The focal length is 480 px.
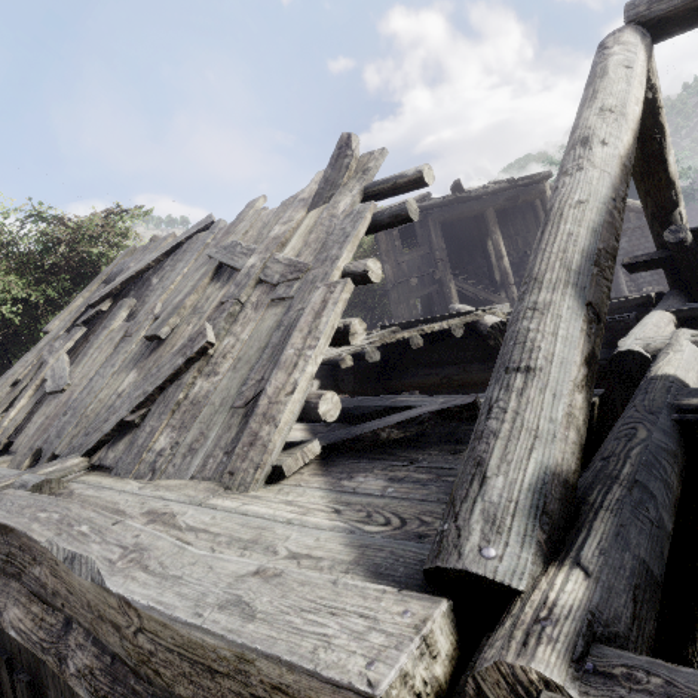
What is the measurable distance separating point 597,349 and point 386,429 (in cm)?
164

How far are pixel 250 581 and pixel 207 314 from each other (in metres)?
4.12

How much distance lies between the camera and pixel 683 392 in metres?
2.97

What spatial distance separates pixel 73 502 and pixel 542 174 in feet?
61.7

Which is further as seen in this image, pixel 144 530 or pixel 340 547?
pixel 144 530

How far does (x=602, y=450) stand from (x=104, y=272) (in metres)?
9.97

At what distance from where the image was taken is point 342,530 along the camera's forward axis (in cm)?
238

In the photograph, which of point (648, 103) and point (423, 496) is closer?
point (423, 496)

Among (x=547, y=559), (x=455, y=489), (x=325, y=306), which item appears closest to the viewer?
(x=547, y=559)

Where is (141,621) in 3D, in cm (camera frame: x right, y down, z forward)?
(-88, 116, 206)

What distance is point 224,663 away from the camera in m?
1.68

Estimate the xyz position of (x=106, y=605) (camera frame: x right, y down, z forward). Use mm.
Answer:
(-1153, 1222, 2316)

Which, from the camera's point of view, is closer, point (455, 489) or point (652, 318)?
point (455, 489)

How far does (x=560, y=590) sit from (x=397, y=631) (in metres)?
0.50

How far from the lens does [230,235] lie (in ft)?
23.0

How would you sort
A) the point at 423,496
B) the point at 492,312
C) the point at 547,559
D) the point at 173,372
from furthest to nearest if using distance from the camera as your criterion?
the point at 492,312 > the point at 173,372 > the point at 423,496 > the point at 547,559

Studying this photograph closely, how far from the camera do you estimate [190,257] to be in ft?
24.1

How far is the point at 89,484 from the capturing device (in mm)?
4291

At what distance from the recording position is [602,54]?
161 inches

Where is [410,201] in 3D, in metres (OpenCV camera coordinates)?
(0.63, -1.49, 4.77)

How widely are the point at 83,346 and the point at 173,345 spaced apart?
9.19 ft

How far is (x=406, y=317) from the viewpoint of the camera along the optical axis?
19.1m

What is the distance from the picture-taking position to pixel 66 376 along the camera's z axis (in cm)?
676
